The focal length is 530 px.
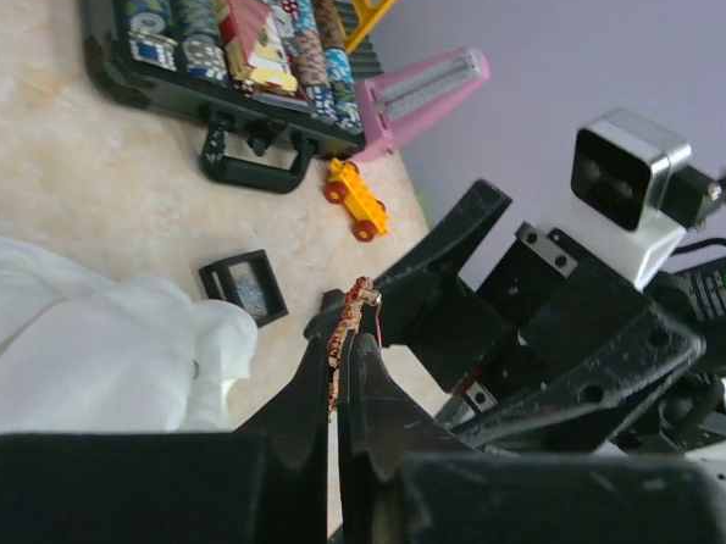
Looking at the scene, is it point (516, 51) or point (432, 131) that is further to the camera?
point (432, 131)

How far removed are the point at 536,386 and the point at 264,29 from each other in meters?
0.446

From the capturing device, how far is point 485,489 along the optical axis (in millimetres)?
32

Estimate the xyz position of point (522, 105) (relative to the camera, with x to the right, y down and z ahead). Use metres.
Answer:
(0.239, -0.250, 0.801)

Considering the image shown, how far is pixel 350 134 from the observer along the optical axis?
2.071 feet

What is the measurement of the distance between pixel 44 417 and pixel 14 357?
0.036 m

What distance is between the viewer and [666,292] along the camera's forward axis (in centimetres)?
28.0

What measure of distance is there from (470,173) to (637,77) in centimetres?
26.5

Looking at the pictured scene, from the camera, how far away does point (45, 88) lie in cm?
39.6

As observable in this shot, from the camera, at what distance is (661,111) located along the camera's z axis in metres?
0.716

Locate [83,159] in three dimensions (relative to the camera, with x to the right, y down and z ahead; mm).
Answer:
(-220, -89, 405)

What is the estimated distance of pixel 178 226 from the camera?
1.514 feet

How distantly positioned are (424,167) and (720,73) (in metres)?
0.421

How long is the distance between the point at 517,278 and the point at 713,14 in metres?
0.619

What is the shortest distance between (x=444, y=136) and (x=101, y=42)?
0.577 meters

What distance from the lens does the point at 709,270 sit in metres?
0.275

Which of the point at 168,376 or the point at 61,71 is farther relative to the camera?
the point at 61,71

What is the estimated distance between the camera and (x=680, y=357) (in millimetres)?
204

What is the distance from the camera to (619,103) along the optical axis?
73.8cm

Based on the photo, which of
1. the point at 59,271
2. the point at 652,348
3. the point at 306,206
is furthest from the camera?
the point at 306,206

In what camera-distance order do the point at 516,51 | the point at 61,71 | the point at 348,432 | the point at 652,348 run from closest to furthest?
the point at 348,432 < the point at 652,348 < the point at 61,71 < the point at 516,51

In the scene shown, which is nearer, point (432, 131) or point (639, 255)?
point (639, 255)

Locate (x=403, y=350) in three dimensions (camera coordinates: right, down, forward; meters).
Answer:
(0.052, 0.103, 0.695)
